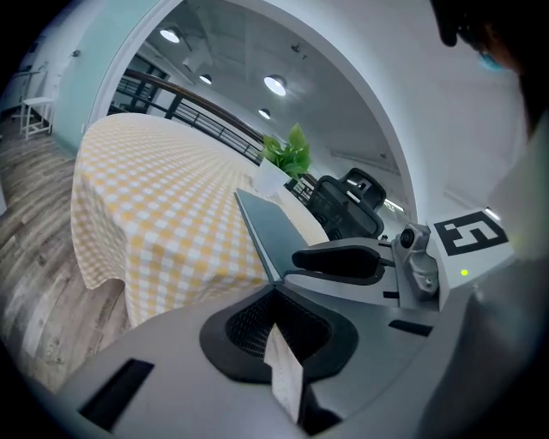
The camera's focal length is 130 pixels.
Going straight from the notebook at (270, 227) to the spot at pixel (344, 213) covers 67.7 cm.
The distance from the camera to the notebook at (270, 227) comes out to 24.2 cm.
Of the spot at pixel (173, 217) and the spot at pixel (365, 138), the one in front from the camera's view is the spot at pixel (173, 217).
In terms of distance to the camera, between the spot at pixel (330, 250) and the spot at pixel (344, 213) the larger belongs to the spot at pixel (344, 213).
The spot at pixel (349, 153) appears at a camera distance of 388.6 cm.
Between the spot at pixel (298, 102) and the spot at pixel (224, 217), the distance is 470.6 cm.
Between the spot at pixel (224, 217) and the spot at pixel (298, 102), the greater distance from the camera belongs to the spot at pixel (298, 102).
